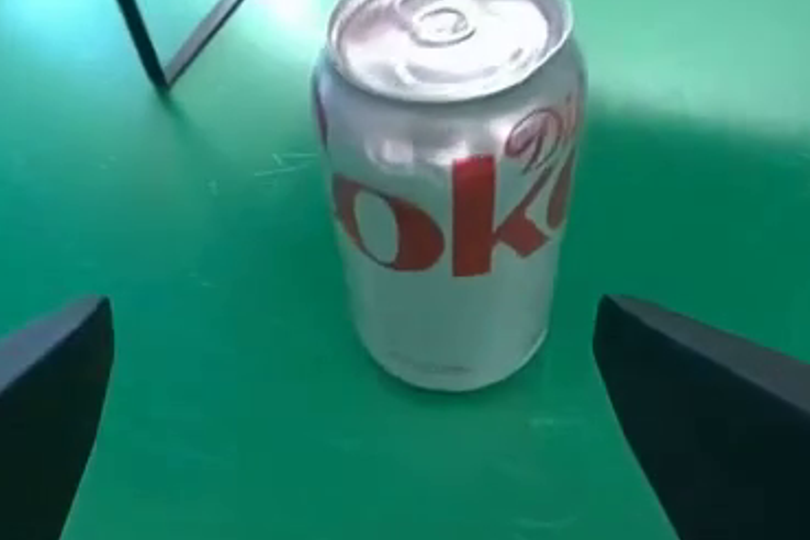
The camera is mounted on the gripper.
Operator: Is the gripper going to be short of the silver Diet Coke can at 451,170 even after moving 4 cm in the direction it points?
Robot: Yes.
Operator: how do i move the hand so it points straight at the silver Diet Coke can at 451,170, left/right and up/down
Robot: 2.3 cm right, then 0.9 cm up.
